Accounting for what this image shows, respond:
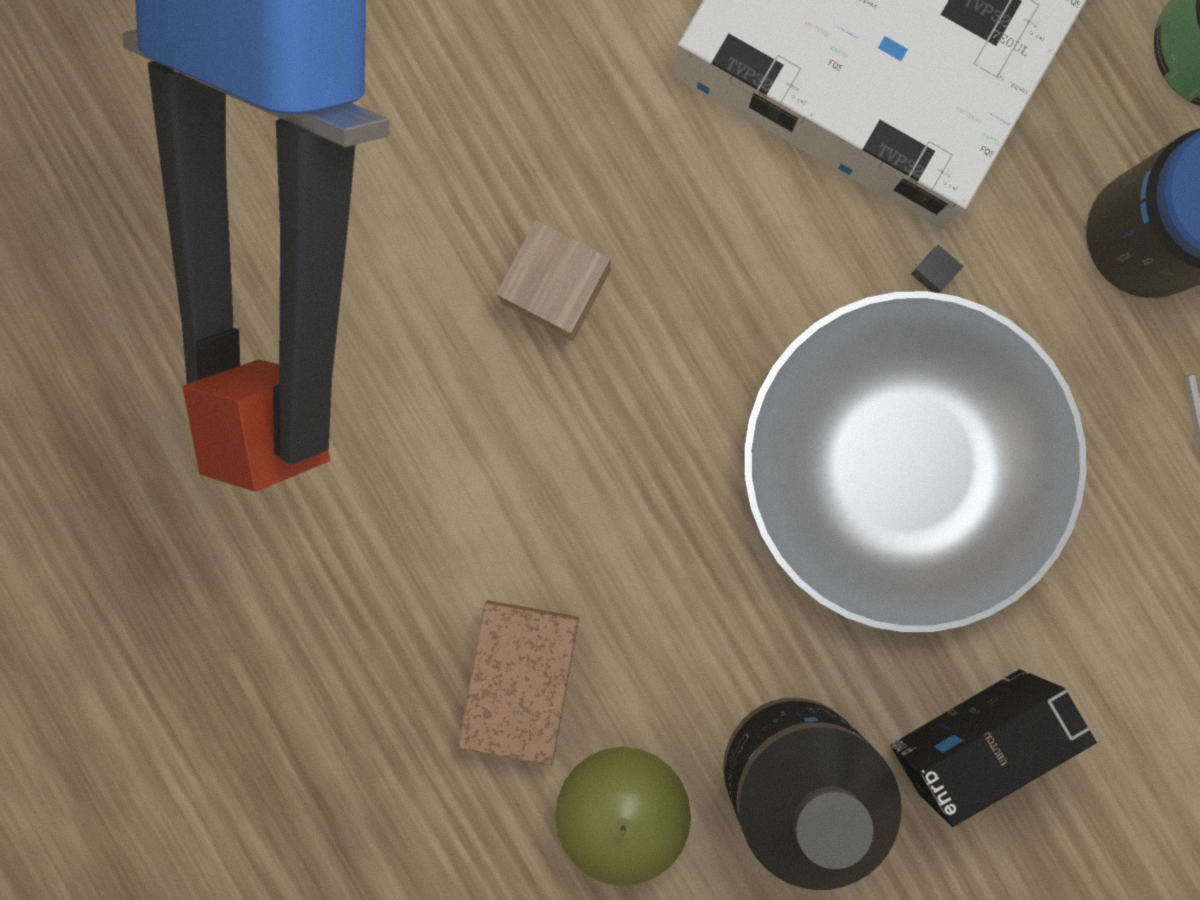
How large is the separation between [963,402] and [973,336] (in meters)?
0.035

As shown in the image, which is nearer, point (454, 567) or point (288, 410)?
point (288, 410)

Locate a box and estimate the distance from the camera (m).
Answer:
(992, 745), 0.720 m

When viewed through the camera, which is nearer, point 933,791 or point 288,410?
point 288,410

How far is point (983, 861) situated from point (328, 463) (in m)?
0.373

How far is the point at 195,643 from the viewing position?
80.9 cm

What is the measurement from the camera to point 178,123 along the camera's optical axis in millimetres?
554

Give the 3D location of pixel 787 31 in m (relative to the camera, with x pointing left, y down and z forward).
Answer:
(-0.086, -0.191, 0.756)

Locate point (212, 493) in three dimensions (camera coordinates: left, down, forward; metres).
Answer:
(0.190, 0.021, 0.811)

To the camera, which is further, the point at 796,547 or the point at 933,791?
the point at 796,547

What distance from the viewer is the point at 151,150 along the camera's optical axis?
81.7 cm

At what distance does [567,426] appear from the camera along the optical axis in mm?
810

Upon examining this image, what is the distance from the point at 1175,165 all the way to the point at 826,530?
23.2 centimetres

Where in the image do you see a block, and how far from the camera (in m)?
(554, 280), 0.773 m

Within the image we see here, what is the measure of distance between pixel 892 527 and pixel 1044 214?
17.1cm

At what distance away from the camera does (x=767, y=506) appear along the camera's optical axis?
78.2cm

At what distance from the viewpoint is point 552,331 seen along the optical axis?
81.2cm

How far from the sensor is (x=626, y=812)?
2.448 ft

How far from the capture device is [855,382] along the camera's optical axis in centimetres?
80.4
